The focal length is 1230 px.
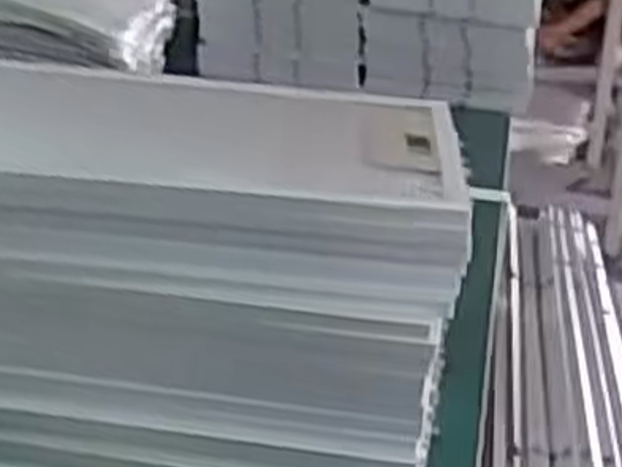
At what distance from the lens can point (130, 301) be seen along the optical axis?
61.1 centimetres

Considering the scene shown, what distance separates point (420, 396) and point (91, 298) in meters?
0.170

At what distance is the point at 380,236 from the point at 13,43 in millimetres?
907

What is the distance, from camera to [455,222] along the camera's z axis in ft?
1.920

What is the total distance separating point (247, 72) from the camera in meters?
1.517

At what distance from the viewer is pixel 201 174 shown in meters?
0.847

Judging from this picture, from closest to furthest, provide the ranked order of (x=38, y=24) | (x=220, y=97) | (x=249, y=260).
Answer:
(x=249, y=260) < (x=220, y=97) < (x=38, y=24)

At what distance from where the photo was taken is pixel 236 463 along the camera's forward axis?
2.058ft

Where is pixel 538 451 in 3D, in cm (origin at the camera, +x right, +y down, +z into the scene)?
(17.8, 17.1, 95.7)

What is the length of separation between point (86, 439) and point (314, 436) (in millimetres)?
118

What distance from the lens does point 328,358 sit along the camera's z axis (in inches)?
23.82

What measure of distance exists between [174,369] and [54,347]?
0.063 meters

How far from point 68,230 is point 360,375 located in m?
0.159

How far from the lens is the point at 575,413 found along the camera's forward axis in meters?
0.965

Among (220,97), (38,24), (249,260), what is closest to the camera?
(249,260)

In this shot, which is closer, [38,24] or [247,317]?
[247,317]

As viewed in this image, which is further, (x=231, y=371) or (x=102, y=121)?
(x=102, y=121)

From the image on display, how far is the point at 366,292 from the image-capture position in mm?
601

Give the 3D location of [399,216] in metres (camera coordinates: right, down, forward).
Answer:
(0.043, -0.008, 0.590)

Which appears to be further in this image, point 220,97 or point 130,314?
point 220,97

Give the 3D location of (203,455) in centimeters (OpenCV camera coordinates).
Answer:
(-5.4, 11.2, 62.9)

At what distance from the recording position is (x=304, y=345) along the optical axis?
1.983 ft

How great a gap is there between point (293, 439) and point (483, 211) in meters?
0.569
